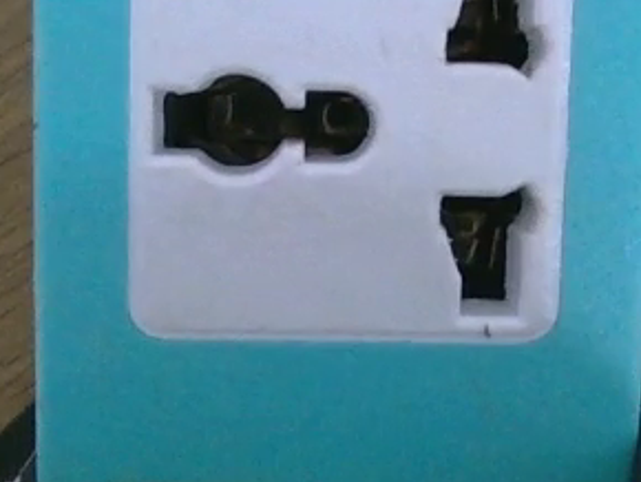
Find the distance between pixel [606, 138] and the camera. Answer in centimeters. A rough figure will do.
8cm

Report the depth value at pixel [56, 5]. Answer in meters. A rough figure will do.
0.07m

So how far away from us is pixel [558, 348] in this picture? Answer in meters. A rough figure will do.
0.08m

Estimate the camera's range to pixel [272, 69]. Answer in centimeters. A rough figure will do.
7cm

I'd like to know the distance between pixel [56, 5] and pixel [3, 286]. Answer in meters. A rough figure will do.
0.04m

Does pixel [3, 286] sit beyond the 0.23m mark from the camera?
no

